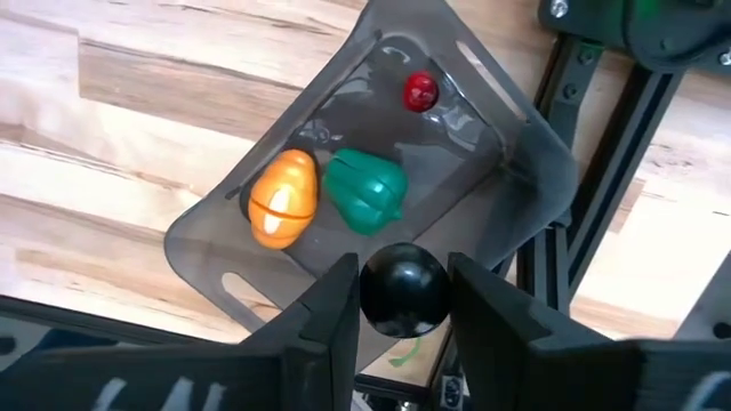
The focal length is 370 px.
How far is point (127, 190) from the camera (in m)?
0.277
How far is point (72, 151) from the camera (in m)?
0.268
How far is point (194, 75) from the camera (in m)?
0.250
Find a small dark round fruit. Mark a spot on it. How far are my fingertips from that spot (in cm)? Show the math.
Where the fingertips would meet: at (409, 269), depth ≈ 10.9 cm
Small dark round fruit: at (404, 279), depth ≈ 9.2 cm
Forward = object depth - fingertip depth = 9.2 - 10.9 = -1.7 cm
Right of the fingertips ≈ -0.3 cm
Down from the fingertips ≈ 0.0 cm
Total distance = √(forward² + right² + down²) = √((-1.7)² + (-0.3)² + 0.0²) = 1.7 cm
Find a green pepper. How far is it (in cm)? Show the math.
Position in the image: (363, 178)
Edges: (324, 181), (400, 204)
Span in the image = √((400 - 324)² + (204 - 181)²) = 79 px
Actual span ≈ 5.1 cm
Distance = focal length · actual span / span in the image = 370 · 5.1 / 79 = 23.9 cm
